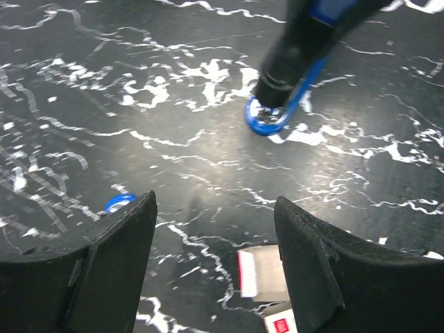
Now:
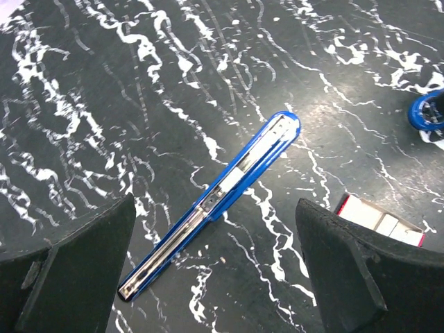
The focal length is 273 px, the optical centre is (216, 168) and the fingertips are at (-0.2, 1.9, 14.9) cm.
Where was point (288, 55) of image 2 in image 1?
[87, 130]
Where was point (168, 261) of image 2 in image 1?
out of view
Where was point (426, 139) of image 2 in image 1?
[278, 140]
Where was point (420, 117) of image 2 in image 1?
[260, 124]
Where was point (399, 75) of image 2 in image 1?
[211, 89]
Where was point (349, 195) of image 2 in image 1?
[238, 251]
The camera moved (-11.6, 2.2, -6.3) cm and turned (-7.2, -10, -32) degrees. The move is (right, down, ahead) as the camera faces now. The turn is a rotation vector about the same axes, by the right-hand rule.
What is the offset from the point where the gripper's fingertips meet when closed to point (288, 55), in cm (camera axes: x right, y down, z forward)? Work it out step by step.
Match in image 1: (87, 130)
Lens distortion: small
With the camera's turn undone = (87, 130) rotated by (7.2, 10, 32) degrees = (183, 49)
Disparity in x = 183 - 288 = -105 px
Pixels from centre = 183 - 216 = -33 px
Depth = (focal length * move right - pixels from centre * move ahead) / disparity = (273 * (-11.6) - (-33) * (-6.3)) / (-105) = (-3166.8 - 207.9) / (-105) = -3374.7 / (-105) = 32.1 cm
Right of the camera ≈ 8.6 cm
Down from the camera ≈ -13.5 cm
Offset = (right, down, depth) - fingertips = (8.6, -13.5, 32.1) - (-0.2, 1.9, 14.9) = (8.8, -15.4, 17.2) cm
Between the fingers? no
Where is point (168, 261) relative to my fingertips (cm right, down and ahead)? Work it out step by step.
Match in image 1: out of view, so can't triangulate
Depth ≈ 30.6 cm
Right of the camera = (x - centre x) * depth / focal length = (168 - 216) * 30.6 / 273 = -5.4 cm
Down from the camera = (y - centre y) * depth / focal length = (261 - 168) * 30.6 / 273 = 10.4 cm
Offset = (right, down, depth) - fingertips = (-5.4, 10.4, 30.6) - (-0.2, 1.9, 14.9) = (-5.2, 8.5, 15.7) cm
Between the fingers? no
